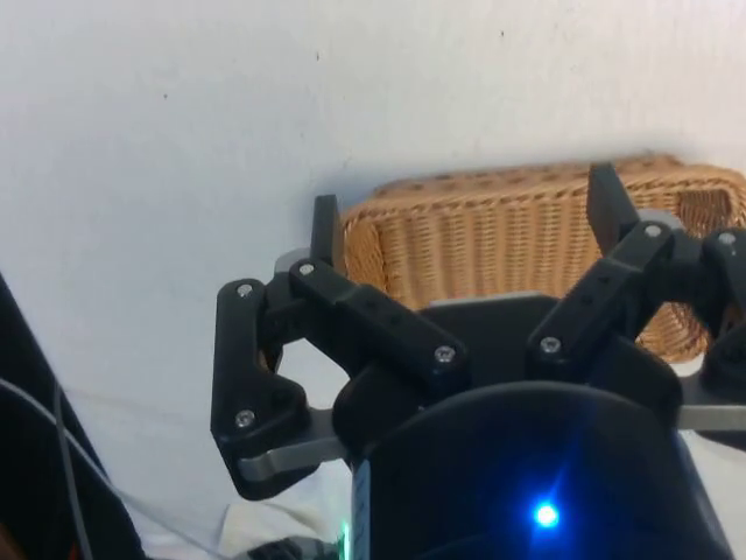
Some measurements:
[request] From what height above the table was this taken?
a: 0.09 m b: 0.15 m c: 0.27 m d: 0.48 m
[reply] d
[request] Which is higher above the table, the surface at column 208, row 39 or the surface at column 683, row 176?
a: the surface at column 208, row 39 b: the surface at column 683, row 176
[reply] b
